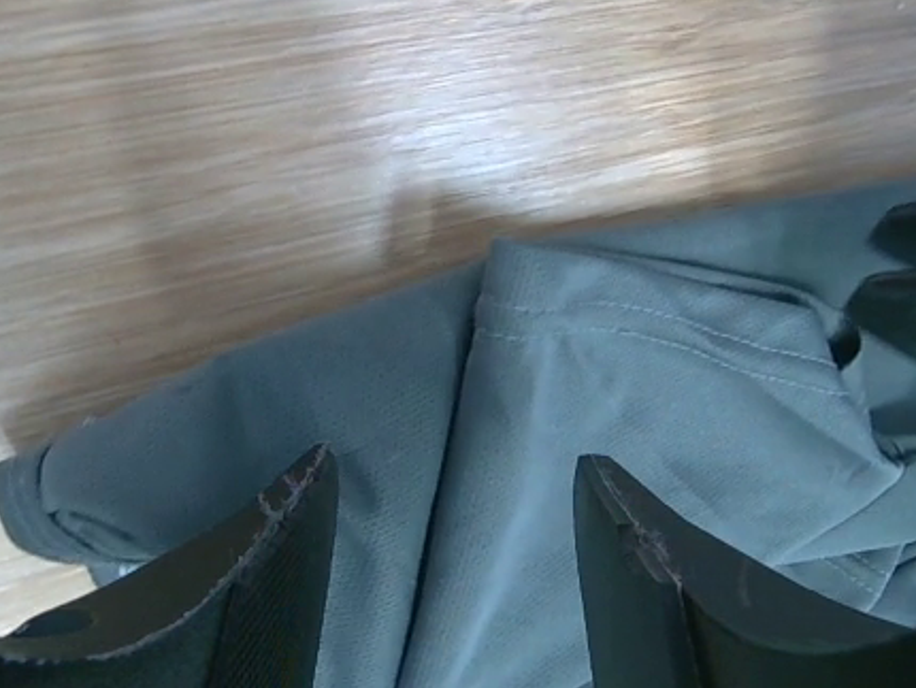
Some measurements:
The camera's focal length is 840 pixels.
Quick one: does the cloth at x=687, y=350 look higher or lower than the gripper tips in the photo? higher
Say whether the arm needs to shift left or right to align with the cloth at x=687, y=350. right
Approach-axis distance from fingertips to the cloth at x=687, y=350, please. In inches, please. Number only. 1.7
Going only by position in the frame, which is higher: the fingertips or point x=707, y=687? the fingertips
